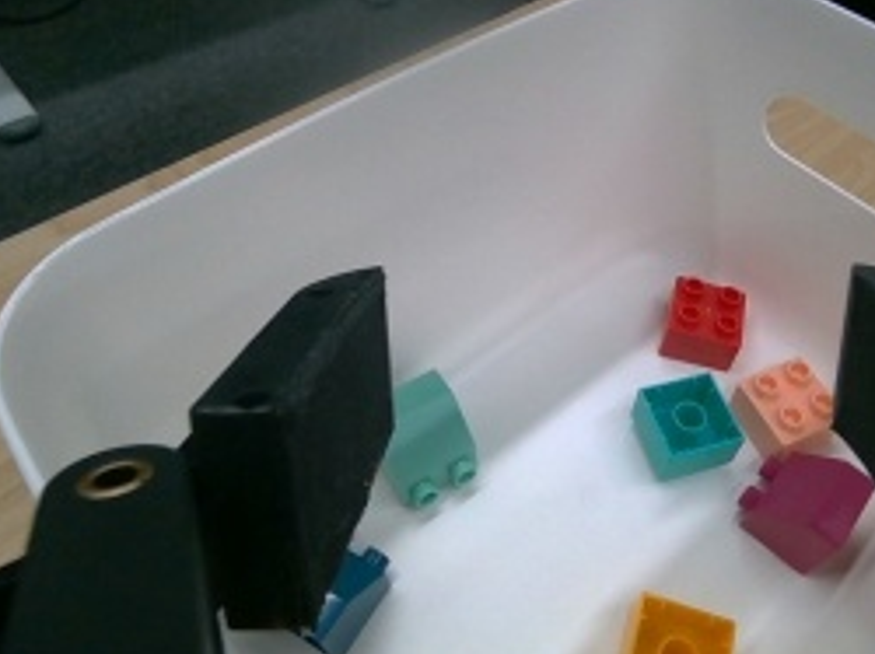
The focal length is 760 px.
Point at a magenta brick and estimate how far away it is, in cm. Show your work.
Position in the image: (803, 505)
Endpoints: (770, 551), (835, 460)
Span in pixels = √((835 - 770)² + (551 - 460)²) = 112 px
Real span ≈ 4.1 cm
Distance from the camera = focal length · real span / span in pixels = 760 · 4.1 / 112 = 27.8 cm
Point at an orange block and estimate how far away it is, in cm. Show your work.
Position in the image: (782, 396)
Endpoints: (764, 368), (800, 440)
Span in pixels = √((800 - 764)² + (440 - 368)²) = 80 px
Real span ≈ 3.1 cm
Distance from the camera = focal length · real span / span in pixels = 760 · 3.1 / 80 = 29.4 cm
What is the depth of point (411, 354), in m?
0.30
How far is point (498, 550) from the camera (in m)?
0.28
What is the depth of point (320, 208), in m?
0.22
